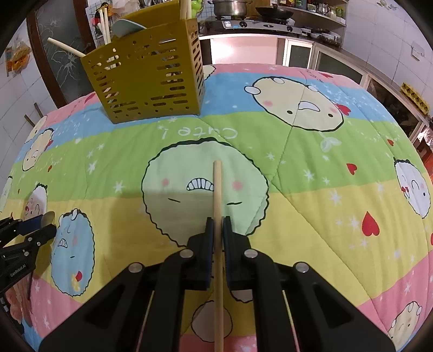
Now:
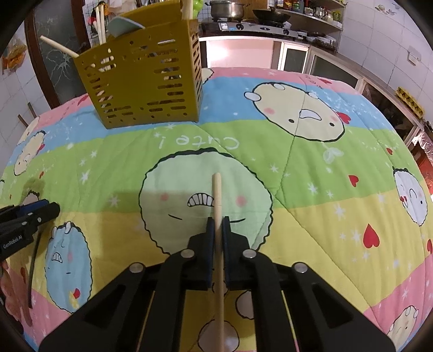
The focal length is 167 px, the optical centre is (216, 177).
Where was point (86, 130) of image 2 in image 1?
[93, 126]
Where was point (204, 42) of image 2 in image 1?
[208, 40]
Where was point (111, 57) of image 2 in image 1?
[116, 56]
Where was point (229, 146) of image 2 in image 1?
[228, 136]
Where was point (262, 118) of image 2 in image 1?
[260, 110]
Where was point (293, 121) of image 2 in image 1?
[291, 112]
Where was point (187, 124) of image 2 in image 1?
[189, 117]
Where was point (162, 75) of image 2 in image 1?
[165, 72]
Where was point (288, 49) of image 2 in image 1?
[292, 46]
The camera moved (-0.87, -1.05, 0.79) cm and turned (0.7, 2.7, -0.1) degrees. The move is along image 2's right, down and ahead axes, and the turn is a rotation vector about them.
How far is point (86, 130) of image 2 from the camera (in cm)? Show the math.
Match in image 1: (93, 126)
Lens distortion: too large to triangulate
Estimated depth ≈ 20.4 cm
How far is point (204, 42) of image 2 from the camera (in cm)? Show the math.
Match in image 1: (208, 40)
Lens distortion: too large to triangulate
Estimated depth ≈ 73.6 cm
